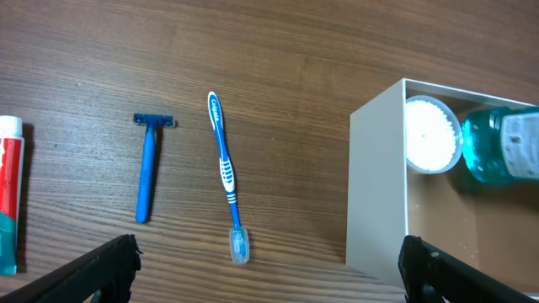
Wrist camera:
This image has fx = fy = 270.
Q: Should the hand be moved left or right to match up with the red-and-white toothpaste tube?
A: left
Q: You're trying to reach the blue toothbrush at (x=238, y=235). Move left or right?
A: left
Q: right of the claw: the box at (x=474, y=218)?
A: yes
Q: Along the gripper's pointing direction, would the blue razor at (x=154, y=121) lie beyond a 30 centimeters advance?
A: no
Q: Tell me the gap between the fingertips and the bottle at (x=500, y=129). Use cm.
A: 27.2 centimeters
Q: Gripper pointing at the blue razor at (x=154, y=121) with under 5 centimeters of offset from its axis?
A: no
